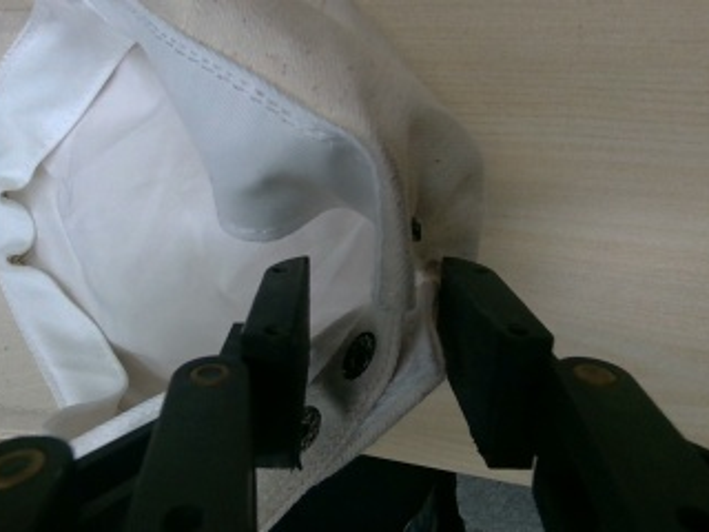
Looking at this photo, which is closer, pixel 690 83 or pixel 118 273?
pixel 690 83

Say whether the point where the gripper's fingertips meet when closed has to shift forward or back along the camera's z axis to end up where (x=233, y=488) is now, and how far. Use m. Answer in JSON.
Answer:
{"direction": "back", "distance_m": 0.061}

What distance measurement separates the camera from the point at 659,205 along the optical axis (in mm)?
158

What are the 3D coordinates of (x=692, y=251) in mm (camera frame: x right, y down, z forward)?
(110, -5, 161)

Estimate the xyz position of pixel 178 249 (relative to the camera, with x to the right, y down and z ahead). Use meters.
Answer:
(-0.073, -0.007, 0.196)

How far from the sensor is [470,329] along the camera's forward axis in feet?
0.283

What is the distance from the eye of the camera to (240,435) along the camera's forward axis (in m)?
0.059

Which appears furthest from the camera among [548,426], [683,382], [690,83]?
[683,382]

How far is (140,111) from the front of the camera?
0.184 meters

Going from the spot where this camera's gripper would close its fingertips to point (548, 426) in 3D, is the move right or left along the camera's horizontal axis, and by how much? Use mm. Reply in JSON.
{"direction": "right", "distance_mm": 25}

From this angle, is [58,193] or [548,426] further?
[58,193]

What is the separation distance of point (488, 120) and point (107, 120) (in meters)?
0.146

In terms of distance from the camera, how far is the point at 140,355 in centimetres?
21.6

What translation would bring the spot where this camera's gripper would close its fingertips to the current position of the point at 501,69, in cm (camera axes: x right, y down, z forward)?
(4.3, -7.1, 4.1)

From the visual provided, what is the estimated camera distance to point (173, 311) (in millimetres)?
206

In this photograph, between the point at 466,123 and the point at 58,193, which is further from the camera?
the point at 58,193

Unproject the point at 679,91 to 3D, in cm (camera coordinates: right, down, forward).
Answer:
(9.7, -5.2, 14.7)

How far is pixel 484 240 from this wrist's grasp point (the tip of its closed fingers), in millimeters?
76

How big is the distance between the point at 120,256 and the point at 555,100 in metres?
0.177

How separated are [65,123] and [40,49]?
0.027 metres

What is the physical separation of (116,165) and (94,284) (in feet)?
0.183

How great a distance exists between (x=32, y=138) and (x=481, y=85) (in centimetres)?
17.8

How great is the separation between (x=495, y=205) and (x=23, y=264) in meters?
0.205

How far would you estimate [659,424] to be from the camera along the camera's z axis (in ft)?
0.207

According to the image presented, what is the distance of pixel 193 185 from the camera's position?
188mm

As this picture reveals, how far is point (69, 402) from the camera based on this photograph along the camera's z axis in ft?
0.723

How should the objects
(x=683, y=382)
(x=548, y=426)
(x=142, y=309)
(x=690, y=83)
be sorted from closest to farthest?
(x=548, y=426)
(x=690, y=83)
(x=683, y=382)
(x=142, y=309)
